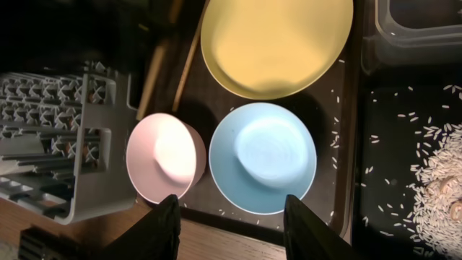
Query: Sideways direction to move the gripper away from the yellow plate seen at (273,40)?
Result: left
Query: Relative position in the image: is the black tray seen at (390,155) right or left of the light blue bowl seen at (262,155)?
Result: right
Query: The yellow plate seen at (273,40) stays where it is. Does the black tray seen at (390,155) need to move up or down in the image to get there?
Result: up
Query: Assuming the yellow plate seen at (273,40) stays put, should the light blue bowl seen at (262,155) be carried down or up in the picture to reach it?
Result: up
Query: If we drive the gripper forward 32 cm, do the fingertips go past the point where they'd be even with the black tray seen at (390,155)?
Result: Yes.
